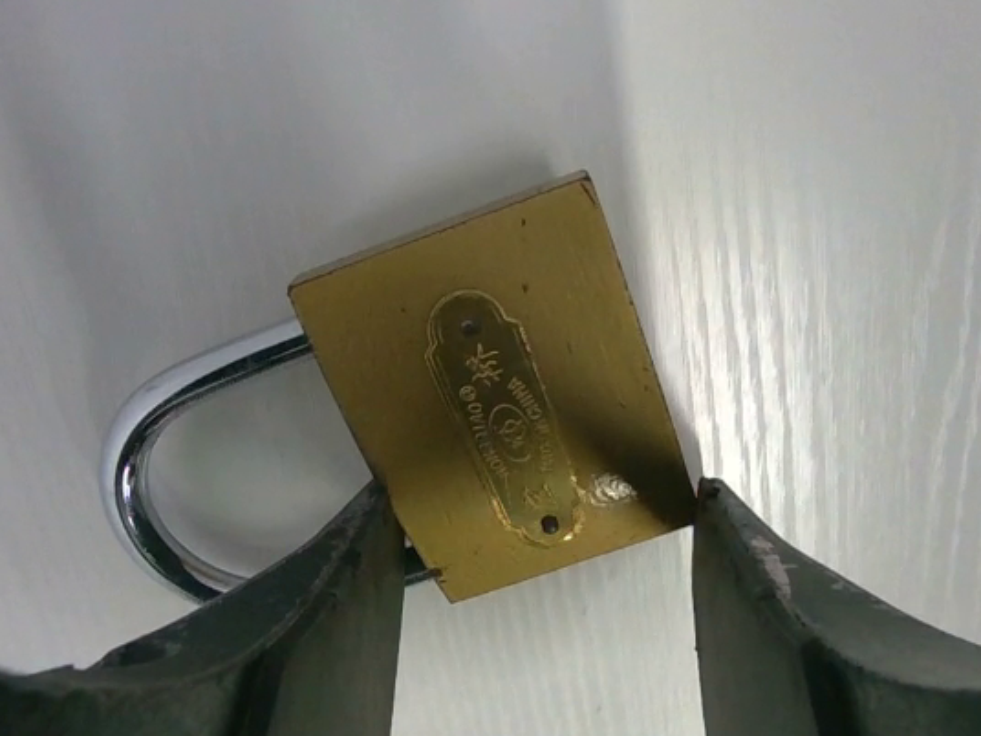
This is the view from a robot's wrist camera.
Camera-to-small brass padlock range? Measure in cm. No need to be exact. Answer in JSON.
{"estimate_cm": 13}

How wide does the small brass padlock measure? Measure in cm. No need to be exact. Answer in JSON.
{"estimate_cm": 5}

